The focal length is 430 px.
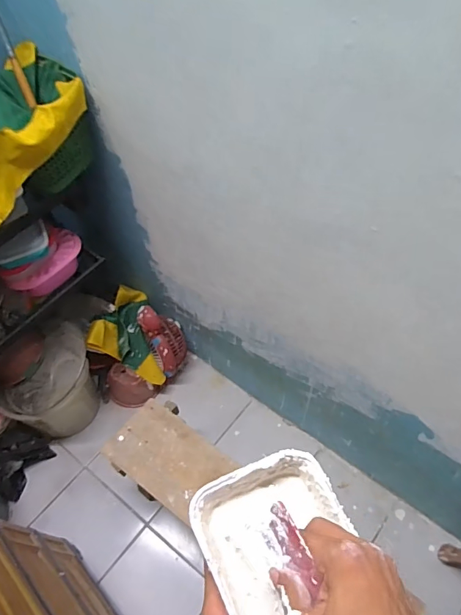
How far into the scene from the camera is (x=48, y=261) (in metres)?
1.14

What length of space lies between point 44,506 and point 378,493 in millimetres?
1089

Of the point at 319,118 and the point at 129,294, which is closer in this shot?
the point at 319,118

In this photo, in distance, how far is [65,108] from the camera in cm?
90.3

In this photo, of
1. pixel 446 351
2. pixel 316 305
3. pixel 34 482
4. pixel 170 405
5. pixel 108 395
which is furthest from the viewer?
pixel 108 395

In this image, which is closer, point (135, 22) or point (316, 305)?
point (135, 22)

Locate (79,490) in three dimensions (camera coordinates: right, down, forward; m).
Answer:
(-0.500, 0.609, 1.349)

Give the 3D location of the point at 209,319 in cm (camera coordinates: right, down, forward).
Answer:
(-6.4, 4.6, 131.4)

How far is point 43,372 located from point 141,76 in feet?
2.68

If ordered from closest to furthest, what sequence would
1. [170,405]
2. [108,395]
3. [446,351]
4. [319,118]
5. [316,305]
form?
[319,118], [446,351], [316,305], [170,405], [108,395]

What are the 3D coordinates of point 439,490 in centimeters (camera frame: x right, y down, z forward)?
(57.1, 50.2, 109.6)

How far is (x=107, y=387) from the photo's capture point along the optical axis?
1.50m

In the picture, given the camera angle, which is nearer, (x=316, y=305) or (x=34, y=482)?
(x=316, y=305)

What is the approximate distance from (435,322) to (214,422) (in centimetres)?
91.9

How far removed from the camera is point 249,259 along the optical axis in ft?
3.14

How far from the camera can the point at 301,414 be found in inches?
51.56

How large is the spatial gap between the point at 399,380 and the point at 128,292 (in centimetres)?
90.8

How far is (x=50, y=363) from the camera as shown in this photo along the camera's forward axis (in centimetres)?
123.0

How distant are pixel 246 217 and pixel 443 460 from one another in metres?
0.74

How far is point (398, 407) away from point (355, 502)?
1.475 ft

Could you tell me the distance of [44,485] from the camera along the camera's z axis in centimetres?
135.2

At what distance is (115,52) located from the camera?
842mm

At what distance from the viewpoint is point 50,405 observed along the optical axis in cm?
123.6
